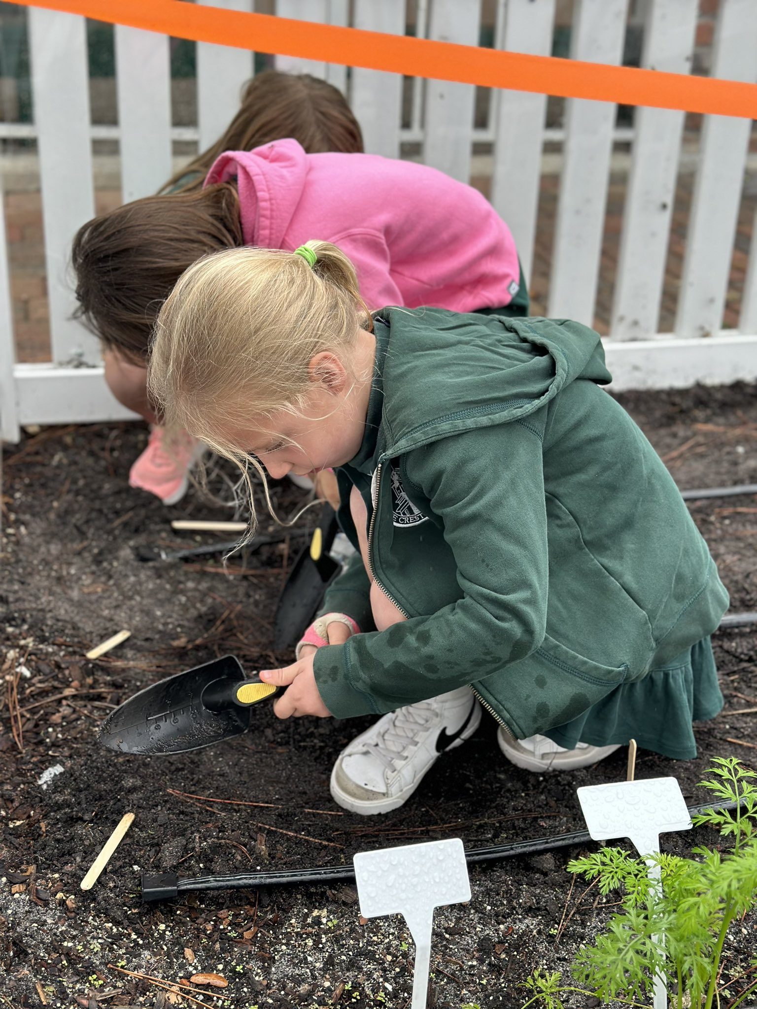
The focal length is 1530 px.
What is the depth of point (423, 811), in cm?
164.3
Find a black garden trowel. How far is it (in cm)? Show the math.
Position in the image: (187, 709)
Edge pixels: (100, 740), (267, 683)
Apparent size = sqrt((267 - 100)**2 + (740 - 683)**2) = 176 px
True size ~ 19.2 cm
Distance = focal length * true size / apparent size = 1530 * 19.2 / 176 = 166.9 cm
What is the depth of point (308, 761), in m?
1.71
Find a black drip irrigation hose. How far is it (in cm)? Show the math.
Position in the image: (348, 875)
Edge pixels: (142, 895), (736, 806)
Apparent size = sqrt((736 - 142)**2 + (895 - 806)**2) = 601 px
True size ~ 60.0 cm
Distance = focal length * true size / apparent size = 1530 * 60.0 / 601 = 152.7 cm
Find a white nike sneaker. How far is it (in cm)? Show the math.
Position in the image: (401, 752)
Edge pixels: (335, 801), (473, 696)
Apparent size = sqrt((473 - 335)**2 + (801 - 696)**2) = 173 px
True size ~ 18.8 cm
Distance = focal length * true size / apparent size = 1530 * 18.8 / 173 = 166.3 cm
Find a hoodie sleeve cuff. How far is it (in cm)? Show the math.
Position in the image: (339, 684)
Edge pixels: (319, 648), (356, 717)
Apparent size = sqrt((356 - 319)**2 + (717 - 648)**2) = 78 px
True size ~ 7.5 cm
Distance = focal length * true size / apparent size = 1530 * 7.5 / 78 = 147.1 cm
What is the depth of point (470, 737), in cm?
174.1
